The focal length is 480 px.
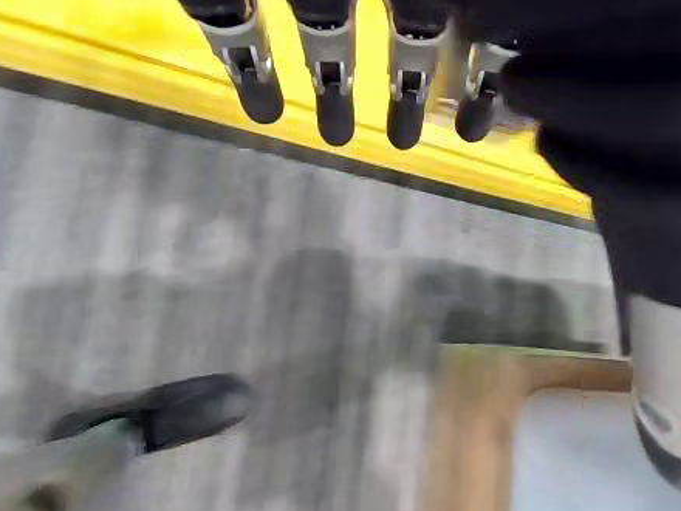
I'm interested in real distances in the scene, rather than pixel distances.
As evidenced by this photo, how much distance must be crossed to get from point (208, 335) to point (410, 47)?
0.496 meters

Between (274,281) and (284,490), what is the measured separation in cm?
24.2

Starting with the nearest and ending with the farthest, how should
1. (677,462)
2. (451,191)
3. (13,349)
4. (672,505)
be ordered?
(677,462)
(672,505)
(13,349)
(451,191)

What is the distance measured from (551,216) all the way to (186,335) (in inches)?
21.58

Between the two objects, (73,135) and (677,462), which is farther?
(73,135)

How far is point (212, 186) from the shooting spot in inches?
23.56

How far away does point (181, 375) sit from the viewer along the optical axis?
56.3cm

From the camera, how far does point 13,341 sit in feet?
1.732

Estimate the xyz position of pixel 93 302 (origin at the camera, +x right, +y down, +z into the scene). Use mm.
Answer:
(-258, 50, 550)

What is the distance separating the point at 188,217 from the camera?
1.923ft

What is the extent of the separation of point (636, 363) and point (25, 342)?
1.913 feet

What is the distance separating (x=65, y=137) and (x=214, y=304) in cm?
23.9

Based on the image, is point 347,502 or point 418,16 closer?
point 418,16

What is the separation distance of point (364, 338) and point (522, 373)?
0.675ft

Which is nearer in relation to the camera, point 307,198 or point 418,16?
point 418,16

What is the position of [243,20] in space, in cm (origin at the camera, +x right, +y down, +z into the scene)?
(-2.3, -5.6, 11.9)

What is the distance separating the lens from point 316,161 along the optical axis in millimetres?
638

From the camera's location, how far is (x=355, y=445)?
0.601 meters

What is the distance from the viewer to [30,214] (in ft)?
1.791

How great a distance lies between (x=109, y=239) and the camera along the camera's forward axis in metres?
0.562

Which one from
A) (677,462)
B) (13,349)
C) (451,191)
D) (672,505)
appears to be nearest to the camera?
(677,462)

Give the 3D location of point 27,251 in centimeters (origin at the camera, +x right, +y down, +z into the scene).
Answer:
(-31.8, -0.4, 54.1)

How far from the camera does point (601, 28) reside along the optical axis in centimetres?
5.1
